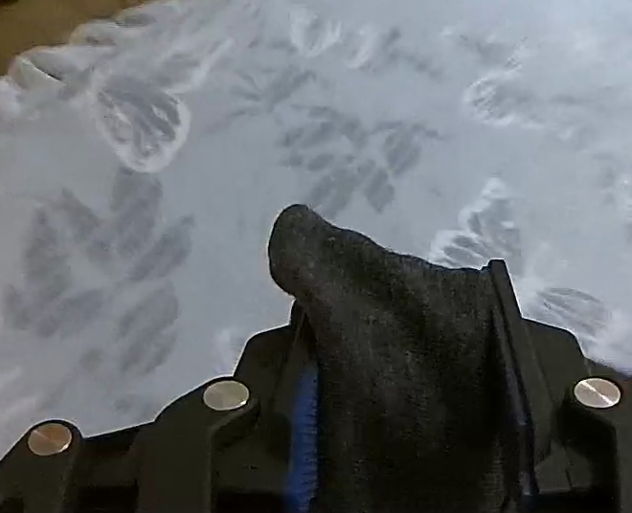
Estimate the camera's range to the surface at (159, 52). 33.5 centimeters
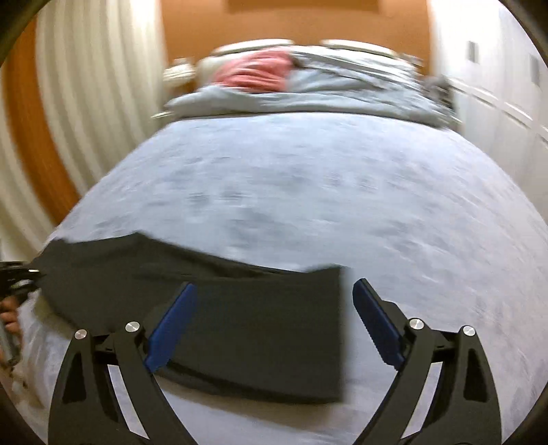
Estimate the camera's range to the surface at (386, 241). 29.7 centimeters
